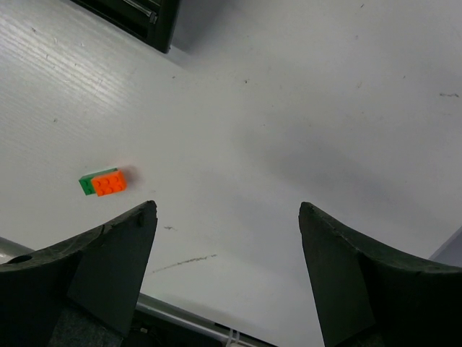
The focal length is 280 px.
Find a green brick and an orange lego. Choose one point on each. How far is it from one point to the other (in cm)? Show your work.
Green brick: at (85, 180), depth ≈ 24.7 cm
Orange lego: at (110, 183), depth ≈ 24.0 cm
Gap across the image ≈ 2.5 cm
Depth gap = 24.7 − 24.0 = 0.7 cm
Straight-line distance = √(gap across the image² + depth gap²) = √(2.5² + 0.7²) = 2.6 cm
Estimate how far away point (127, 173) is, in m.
0.26
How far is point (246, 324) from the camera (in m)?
0.34
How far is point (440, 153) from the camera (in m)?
0.27
